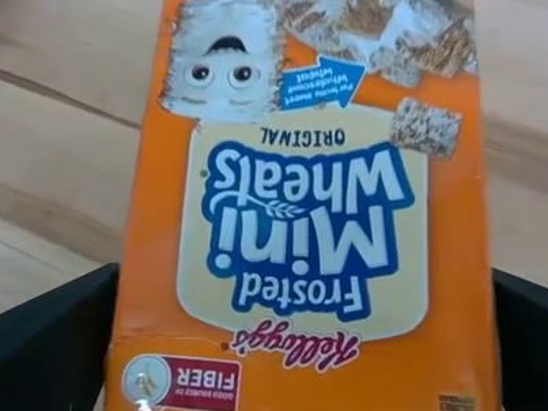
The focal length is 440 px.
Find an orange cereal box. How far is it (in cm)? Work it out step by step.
Position in the image: (303, 342)
Opposite edges: (131, 212), (484, 212)
Span in pixels = 484 - 131 = 353 px
True span ~ 7.2 cm
Distance from the camera = focal length * true span / span in pixels = 440 * 7.2 / 353 = 9.0 cm
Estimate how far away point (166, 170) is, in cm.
9.6
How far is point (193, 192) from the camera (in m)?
0.09
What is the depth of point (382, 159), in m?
0.09
